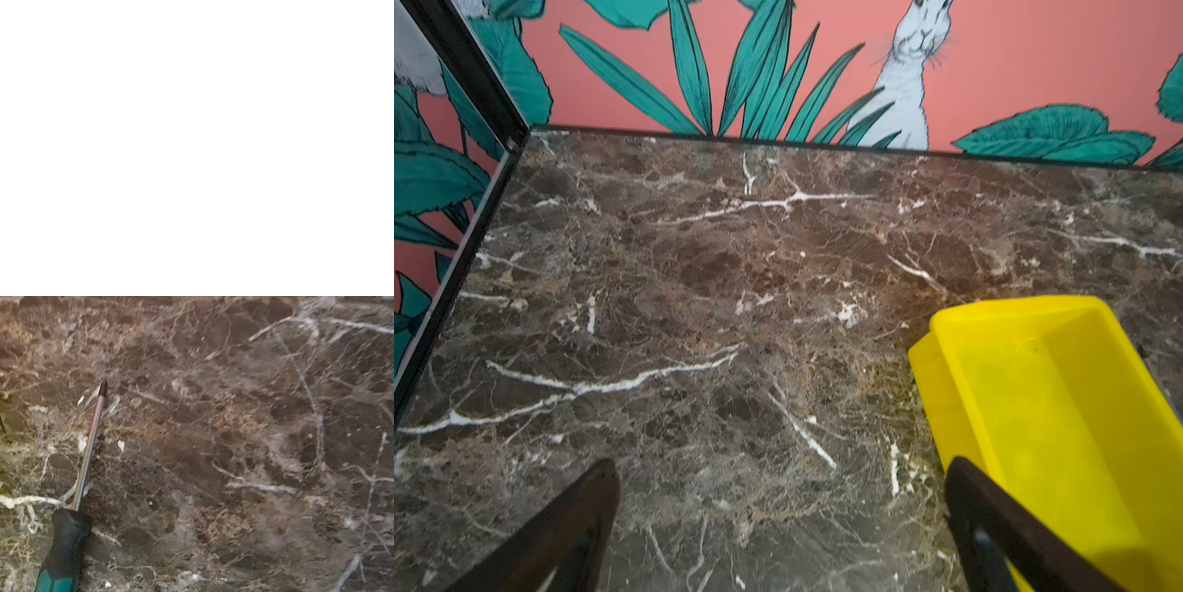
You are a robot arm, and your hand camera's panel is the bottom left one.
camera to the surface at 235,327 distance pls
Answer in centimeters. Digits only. 29.3
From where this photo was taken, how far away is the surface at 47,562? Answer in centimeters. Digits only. 18.5
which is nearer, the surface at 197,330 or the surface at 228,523 surface at 228,523
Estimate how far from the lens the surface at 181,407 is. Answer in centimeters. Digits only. 26.2
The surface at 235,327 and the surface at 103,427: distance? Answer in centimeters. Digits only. 13.6
